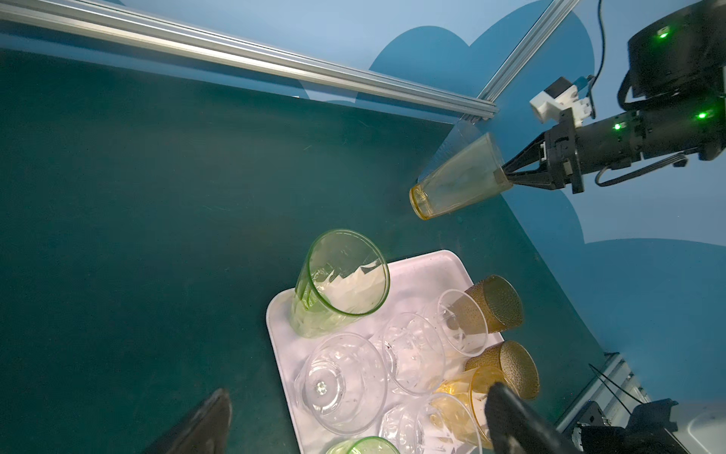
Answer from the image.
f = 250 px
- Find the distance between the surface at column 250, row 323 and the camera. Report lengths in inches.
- 12.0 inches
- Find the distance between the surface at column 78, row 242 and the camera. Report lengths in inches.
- 10.6 inches
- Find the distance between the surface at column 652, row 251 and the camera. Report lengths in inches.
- 21.2 inches
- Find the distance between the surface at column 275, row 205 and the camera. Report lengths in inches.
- 15.4 inches
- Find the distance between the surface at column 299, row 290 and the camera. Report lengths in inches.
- 9.7 inches
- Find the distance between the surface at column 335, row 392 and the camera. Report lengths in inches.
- 12.2 inches
